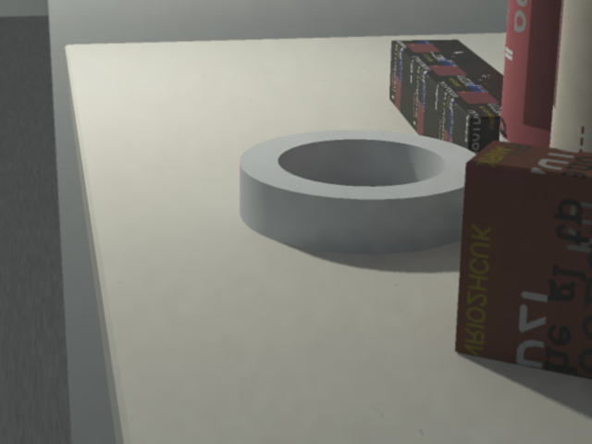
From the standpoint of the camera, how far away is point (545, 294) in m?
0.41

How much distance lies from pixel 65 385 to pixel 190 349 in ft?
4.91

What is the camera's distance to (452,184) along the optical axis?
532 millimetres

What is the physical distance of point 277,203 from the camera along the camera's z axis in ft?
1.73

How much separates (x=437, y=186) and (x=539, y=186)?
5.22 inches

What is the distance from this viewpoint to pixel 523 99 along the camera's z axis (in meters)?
0.52

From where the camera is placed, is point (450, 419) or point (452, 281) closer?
point (450, 419)

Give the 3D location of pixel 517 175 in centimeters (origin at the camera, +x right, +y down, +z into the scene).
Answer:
(7.1, -1.5, 40.0)

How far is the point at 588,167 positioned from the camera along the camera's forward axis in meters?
0.40

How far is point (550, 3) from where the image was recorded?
1.648 feet

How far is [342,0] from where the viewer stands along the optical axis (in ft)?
3.44

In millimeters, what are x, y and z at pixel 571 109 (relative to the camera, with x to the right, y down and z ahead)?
(101, -41, 456)

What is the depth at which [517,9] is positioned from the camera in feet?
1.71

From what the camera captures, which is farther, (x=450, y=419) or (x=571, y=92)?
(x=571, y=92)

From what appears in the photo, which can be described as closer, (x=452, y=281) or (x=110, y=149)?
(x=452, y=281)

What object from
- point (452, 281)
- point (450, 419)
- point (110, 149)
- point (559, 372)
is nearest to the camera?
point (450, 419)

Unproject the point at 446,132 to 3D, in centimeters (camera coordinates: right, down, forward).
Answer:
(7.6, -4.5, 63.2)

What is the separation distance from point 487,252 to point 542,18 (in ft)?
0.45

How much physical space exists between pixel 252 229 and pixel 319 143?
0.07 metres

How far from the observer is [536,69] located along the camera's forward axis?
0.52m

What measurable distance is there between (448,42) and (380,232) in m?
0.28

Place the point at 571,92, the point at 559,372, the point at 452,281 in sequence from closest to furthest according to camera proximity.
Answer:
the point at 559,372
the point at 571,92
the point at 452,281

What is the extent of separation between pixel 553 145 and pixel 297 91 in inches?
13.58
